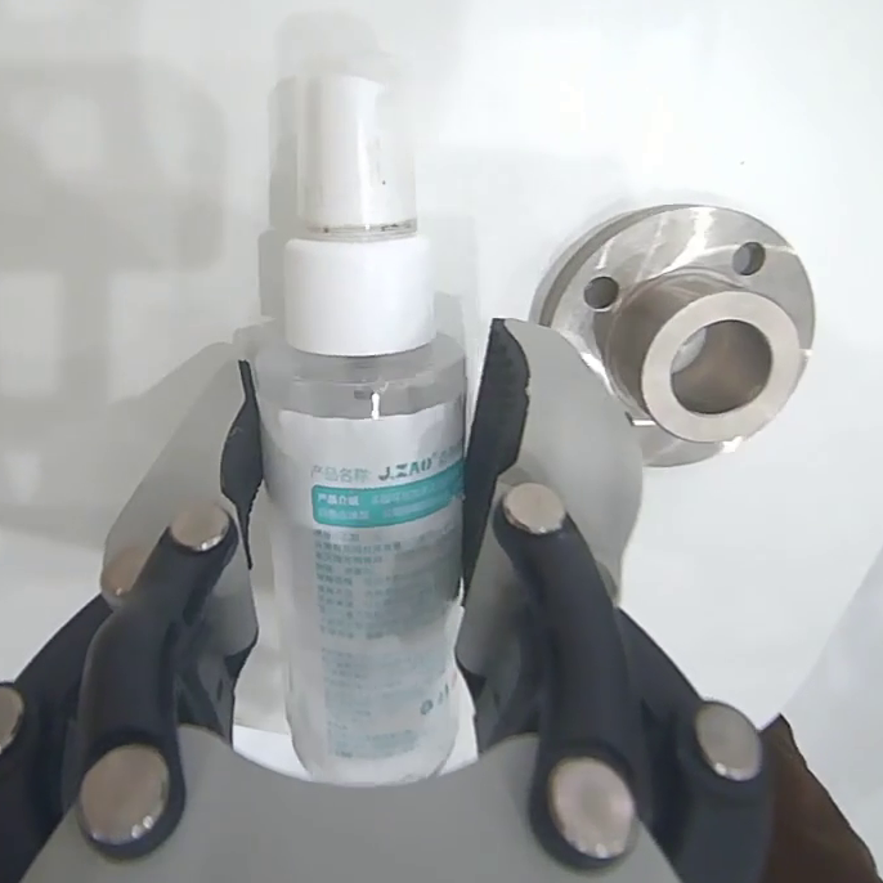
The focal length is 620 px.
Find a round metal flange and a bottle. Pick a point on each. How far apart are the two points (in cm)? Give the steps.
Round metal flange: at (689, 308), depth ~ 11.0 cm
Bottle: at (358, 384), depth ~ 9.8 cm
Offset in the image plane ~ 6.1 cm
Depth offset = 11.0 - 9.8 = 1.2 cm
Straight-line distance = sqrt(offset in the image plane**2 + depth offset**2) = sqrt(6.1**2 + 1.2**2) = 6.2 cm
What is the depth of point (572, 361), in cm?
10.7
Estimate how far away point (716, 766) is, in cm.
6.3
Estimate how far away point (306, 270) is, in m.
0.100
